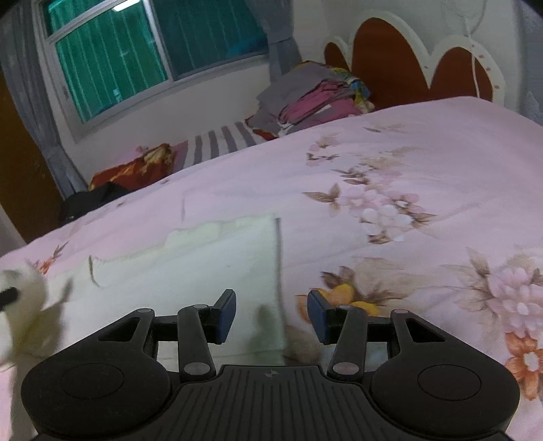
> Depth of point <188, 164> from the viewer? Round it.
126 centimeters from the camera.
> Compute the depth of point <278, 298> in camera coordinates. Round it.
About 21 centimeters from the camera.
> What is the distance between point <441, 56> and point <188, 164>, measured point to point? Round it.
About 132 centimeters apart.
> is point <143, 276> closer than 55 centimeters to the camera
yes
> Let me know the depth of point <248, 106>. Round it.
The camera is 165 centimeters from point <248, 106>.
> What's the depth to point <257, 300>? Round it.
21 centimeters.
